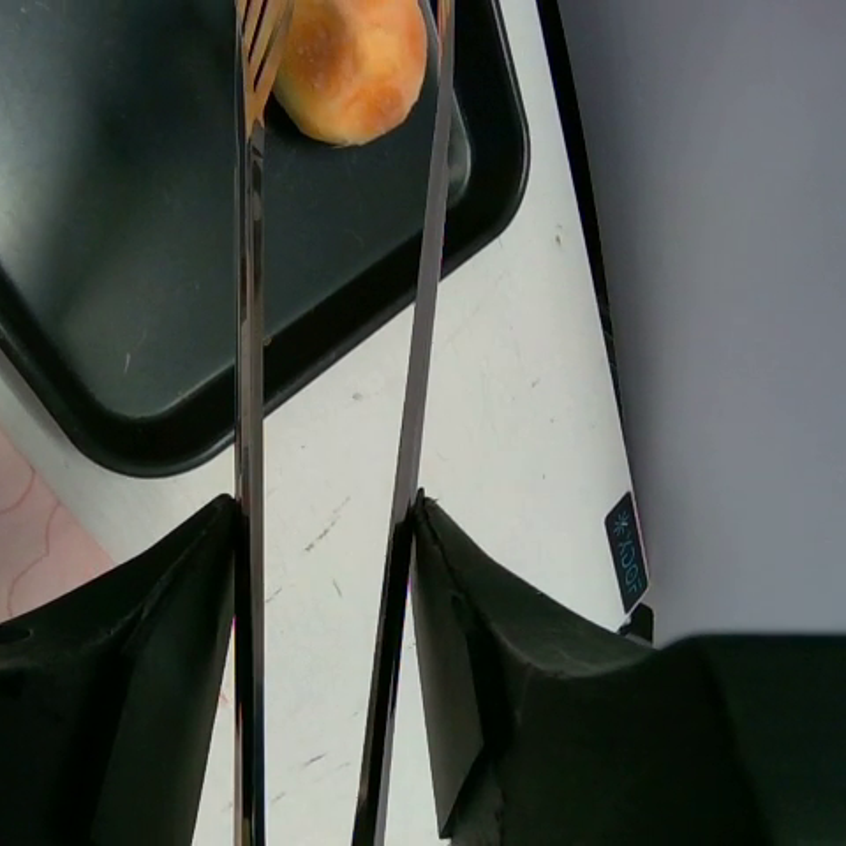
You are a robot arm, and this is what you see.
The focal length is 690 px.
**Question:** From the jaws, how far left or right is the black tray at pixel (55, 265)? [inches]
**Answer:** left: 3.6 in

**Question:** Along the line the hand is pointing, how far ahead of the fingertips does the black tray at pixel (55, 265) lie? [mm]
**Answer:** 103 mm

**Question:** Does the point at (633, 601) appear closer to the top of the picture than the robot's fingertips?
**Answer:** no

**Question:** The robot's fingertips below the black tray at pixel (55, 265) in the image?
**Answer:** yes

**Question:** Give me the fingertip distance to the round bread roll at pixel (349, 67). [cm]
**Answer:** 16.6 cm

